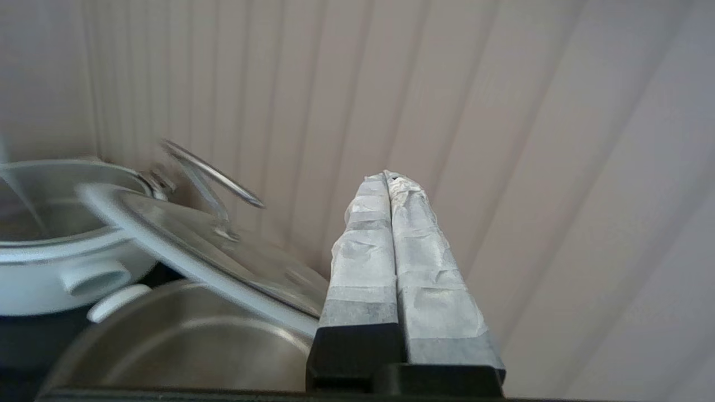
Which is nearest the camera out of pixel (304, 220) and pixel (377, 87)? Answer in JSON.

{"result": "pixel (377, 87)"}

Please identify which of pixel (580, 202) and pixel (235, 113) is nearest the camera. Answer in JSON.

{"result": "pixel (580, 202)"}

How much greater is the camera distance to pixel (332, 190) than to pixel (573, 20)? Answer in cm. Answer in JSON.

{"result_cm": 22.0}

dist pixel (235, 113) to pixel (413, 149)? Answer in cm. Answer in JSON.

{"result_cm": 32.9}

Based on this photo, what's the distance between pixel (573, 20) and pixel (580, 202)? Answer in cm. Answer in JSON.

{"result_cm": 16.5}

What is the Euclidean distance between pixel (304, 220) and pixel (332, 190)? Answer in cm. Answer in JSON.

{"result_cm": 8.9}

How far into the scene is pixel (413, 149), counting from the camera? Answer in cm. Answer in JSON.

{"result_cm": 43.0}

